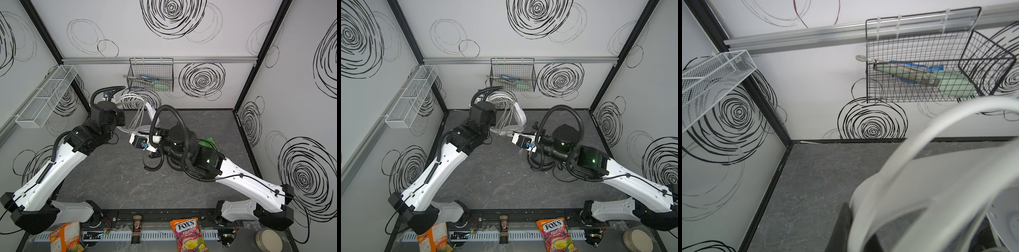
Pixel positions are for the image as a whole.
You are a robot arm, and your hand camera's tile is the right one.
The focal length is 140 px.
Q: What's the depth to the spot at (695, 140)?
A: 378 millimeters
Q: What's the depth to the flat pale green utensil at (955, 85)?
A: 284 millimeters
Q: What's the depth to the spot at (696, 43)?
A: 386 millimeters
Q: What's the depth to the spot at (756, 38)?
A: 410 millimeters
Q: What's the depth to the spot at (725, 127)?
A: 453 millimeters
Q: What's the depth to the spot at (741, 38)?
A: 418 millimeters
Q: I'm wondering how far the spot at (741, 38) is from the flat pale green utensil at (955, 85).
A: 567 millimeters
